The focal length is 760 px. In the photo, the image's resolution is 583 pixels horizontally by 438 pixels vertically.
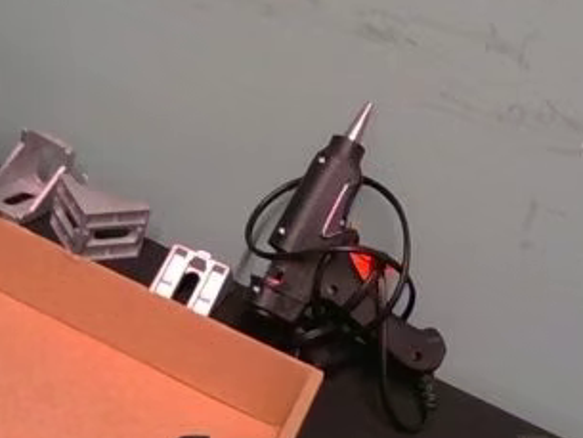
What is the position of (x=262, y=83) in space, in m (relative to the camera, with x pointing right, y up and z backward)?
(-0.016, 0.075, -0.422)

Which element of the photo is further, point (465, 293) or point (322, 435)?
point (465, 293)

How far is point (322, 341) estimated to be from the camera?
1.289ft

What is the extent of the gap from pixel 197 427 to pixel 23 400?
2.94 inches

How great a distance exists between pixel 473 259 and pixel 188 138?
0.587 ft

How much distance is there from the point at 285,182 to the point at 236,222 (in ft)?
0.139

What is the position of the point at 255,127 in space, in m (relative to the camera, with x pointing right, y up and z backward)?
(-0.020, 0.052, -0.432)

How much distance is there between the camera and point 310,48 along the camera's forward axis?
40.7cm

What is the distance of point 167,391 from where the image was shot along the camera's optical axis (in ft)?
1.166

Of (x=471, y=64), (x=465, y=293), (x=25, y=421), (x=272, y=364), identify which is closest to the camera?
(x=25, y=421)

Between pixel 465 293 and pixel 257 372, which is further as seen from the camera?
pixel 465 293

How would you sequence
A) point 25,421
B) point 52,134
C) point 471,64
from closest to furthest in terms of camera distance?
1. point 25,421
2. point 471,64
3. point 52,134

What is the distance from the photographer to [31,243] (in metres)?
0.368

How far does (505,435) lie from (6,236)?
280mm

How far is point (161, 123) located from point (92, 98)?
1.86 inches

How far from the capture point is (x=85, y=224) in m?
0.416

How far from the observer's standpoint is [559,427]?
0.429 m

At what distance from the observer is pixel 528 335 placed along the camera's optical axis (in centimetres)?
41.7

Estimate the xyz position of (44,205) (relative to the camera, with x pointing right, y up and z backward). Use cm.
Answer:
(-14.3, 0.8, -44.7)

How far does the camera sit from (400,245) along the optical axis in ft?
1.393

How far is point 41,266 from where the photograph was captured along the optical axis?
370 millimetres

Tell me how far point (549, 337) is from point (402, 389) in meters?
0.088
